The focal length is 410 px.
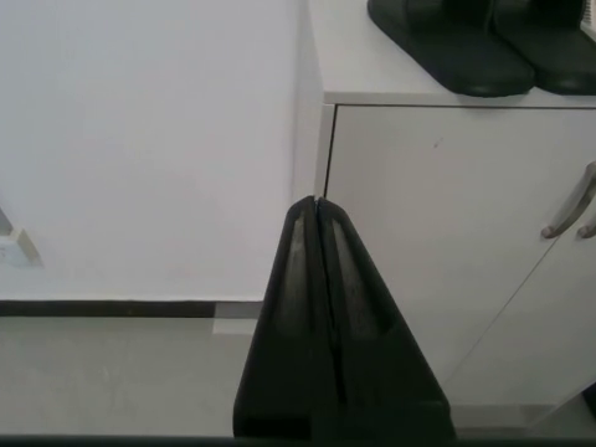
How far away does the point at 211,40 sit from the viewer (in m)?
0.534

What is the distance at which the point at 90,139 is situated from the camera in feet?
2.044

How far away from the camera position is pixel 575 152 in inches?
13.24

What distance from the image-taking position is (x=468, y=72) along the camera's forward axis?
0.285m

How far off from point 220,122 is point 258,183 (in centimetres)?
12.9

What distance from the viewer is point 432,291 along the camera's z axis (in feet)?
1.546

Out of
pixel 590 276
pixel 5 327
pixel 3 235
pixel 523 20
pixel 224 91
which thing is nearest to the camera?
pixel 523 20

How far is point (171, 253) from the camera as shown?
0.821 meters

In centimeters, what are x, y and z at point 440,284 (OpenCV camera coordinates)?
(15.9, 6.9, 46.2)

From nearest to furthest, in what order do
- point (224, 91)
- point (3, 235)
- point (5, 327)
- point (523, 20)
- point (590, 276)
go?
point (523, 20) < point (590, 276) < point (224, 91) < point (3, 235) < point (5, 327)

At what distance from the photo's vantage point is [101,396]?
846 millimetres

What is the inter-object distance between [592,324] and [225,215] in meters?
0.586

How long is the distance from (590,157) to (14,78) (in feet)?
2.252

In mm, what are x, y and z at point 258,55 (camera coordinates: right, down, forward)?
(-53, -226, 545)

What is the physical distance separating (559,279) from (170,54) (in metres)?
0.559

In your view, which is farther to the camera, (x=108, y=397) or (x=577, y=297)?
(x=108, y=397)

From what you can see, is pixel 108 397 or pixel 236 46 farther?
pixel 108 397

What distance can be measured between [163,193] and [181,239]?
119 mm

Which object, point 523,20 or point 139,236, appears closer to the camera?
point 523,20

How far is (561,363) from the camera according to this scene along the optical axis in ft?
2.102

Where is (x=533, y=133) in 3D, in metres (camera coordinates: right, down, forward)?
(0.181, -0.069, 0.319)

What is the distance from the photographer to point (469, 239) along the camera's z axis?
0.406m

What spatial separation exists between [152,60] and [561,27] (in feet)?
1.533
